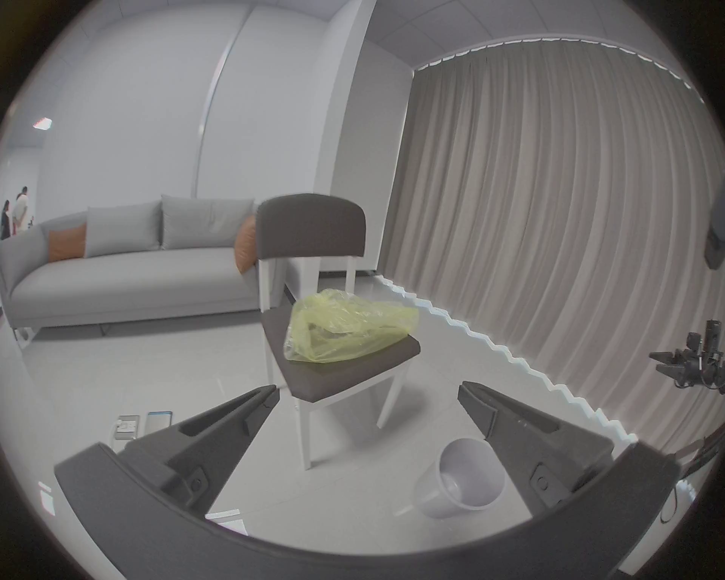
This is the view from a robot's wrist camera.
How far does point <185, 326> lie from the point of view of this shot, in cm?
around 98.0 cm
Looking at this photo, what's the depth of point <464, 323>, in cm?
around 166.4 cm
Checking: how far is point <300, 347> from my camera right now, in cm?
around 37.9 cm
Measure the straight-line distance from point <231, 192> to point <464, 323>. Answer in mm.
around 2400 mm
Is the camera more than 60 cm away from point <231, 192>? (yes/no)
yes
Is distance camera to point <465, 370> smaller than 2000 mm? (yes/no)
yes
